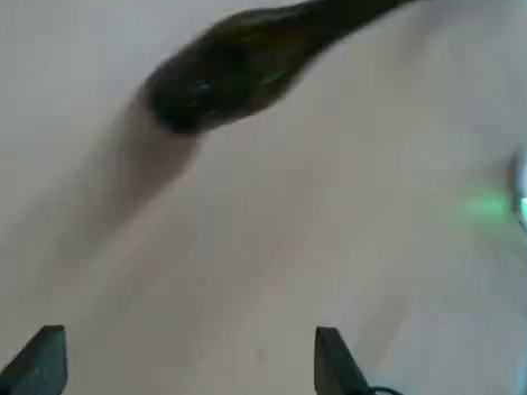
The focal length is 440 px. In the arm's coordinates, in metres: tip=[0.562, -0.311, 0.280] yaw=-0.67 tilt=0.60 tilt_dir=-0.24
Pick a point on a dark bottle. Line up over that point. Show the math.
Dark bottle: pixel (240, 66)
Going straight down, the gripper lands at: (48, 278)
Offset right in the image: about 0.111 m
Offset up in the image: about 0.171 m
Image right, in the arm's axes = (cos(yaw), sin(yaw)) = (cos(-0.67), sin(-0.67)) = (0.784, -0.621)
Image up, in the arm's axes = (-sin(yaw), cos(yaw)) = (0.621, 0.784)
Move = offset right * image right + offset up * image up = 0.111 * (0.784, -0.621) + 0.171 * (0.621, 0.784) = (0.193, 0.065) m
New position = tip + move = (0.562, -0.311) + (0.193, 0.065) = (0.755, -0.246) m
Distance to move = sqrt(0.193^2 + 0.065^2) = 0.204 m
Lined up to begin with (within 0.02 m)? 0.204 >= 0.02, so no
